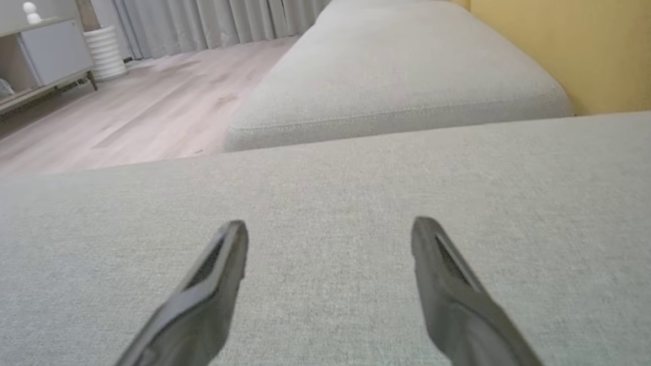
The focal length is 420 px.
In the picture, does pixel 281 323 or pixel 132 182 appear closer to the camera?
pixel 281 323

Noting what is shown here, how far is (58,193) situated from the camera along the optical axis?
441 millimetres

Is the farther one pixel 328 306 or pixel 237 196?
pixel 237 196

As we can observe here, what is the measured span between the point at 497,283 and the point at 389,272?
58 millimetres

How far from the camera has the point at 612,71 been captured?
570 mm

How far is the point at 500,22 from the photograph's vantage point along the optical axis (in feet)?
3.599

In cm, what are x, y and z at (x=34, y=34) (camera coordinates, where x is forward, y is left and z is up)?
(243.6, 172.2, 88.2)

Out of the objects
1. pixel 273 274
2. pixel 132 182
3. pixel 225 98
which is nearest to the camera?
pixel 273 274

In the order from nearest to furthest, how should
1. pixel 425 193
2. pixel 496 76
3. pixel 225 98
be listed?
pixel 425 193 → pixel 496 76 → pixel 225 98

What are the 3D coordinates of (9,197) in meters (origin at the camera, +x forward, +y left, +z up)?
(0.464, 0.360, -0.016)

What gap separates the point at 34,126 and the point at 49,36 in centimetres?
63.4

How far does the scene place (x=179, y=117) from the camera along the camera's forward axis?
201.7 cm

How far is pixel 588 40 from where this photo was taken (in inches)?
24.72

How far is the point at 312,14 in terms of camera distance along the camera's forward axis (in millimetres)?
3592

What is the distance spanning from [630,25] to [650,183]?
36.1cm

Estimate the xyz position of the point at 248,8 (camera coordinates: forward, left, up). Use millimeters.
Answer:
(3630, 670, 1504)

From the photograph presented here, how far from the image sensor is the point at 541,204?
10.77 inches

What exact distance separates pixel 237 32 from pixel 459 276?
3965 millimetres

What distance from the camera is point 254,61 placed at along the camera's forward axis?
294.3 centimetres

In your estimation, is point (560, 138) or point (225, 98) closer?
point (560, 138)

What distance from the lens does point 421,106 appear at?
62.2cm

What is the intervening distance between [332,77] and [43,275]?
21.92 inches

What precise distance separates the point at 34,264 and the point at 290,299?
0.219 metres
